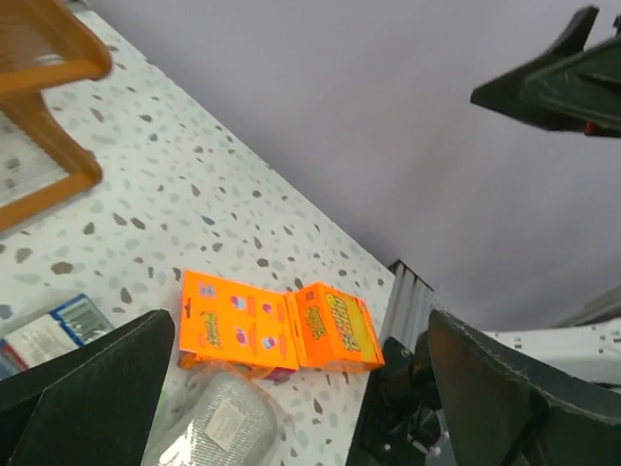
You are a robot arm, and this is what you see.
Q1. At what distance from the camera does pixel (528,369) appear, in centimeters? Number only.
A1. 8.9

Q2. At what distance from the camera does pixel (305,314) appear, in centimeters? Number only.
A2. 57.6

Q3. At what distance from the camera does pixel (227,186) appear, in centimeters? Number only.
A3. 70.6

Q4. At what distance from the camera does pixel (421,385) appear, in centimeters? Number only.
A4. 55.4

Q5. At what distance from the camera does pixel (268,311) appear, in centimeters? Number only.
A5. 55.4

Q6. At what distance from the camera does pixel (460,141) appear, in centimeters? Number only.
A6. 71.5

